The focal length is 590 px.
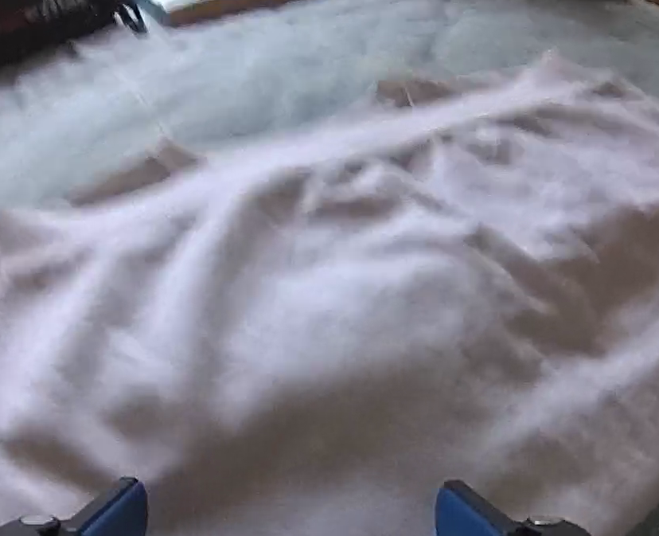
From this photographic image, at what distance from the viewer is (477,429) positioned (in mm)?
176

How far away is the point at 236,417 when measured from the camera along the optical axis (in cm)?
16.9

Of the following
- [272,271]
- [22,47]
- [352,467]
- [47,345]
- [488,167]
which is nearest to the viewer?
[352,467]

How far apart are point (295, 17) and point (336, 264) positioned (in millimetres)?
404

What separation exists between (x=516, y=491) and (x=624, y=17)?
653mm

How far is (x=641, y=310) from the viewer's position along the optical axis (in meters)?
0.215

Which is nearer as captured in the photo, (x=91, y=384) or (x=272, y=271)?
(x=91, y=384)

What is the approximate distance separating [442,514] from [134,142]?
292 mm

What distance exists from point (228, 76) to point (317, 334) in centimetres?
29.0

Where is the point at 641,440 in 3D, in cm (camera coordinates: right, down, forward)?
(10.7, 5.5, 17.6)

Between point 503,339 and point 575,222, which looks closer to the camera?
point 503,339

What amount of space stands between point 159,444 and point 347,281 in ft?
0.289

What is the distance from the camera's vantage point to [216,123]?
13.92 inches

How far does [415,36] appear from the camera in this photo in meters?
0.477

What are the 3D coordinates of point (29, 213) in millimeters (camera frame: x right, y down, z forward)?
(-143, -30, 260)

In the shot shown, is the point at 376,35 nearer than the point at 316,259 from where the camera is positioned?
No

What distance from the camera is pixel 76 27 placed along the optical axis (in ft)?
1.897

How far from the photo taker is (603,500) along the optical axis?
162 mm

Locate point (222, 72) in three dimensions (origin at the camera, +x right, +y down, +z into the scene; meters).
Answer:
(-0.078, -0.150, 0.430)

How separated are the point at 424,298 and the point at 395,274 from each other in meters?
0.015

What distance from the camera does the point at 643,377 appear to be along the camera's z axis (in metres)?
0.192

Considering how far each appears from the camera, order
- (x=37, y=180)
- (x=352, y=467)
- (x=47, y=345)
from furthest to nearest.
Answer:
1. (x=37, y=180)
2. (x=47, y=345)
3. (x=352, y=467)

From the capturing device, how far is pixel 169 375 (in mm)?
182
